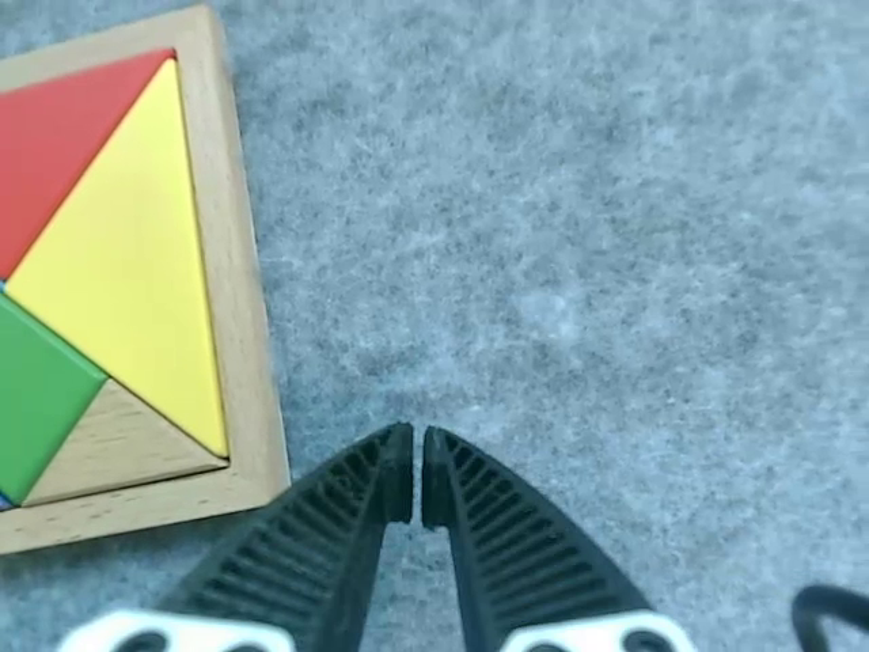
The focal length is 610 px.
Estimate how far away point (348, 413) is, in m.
0.142
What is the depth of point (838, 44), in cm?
14.1
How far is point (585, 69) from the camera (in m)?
0.147
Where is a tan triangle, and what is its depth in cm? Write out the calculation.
Location: (116, 448)
Edge pixels: (106, 382), (127, 485)
Apparent span = sqrt((127 - 106)^2 + (485 - 382)^2) = 105 px
Actual span: about 2.3 cm
Distance = focal length * actual span / apparent span = 610 * 2.3 / 105 = 13.4 cm
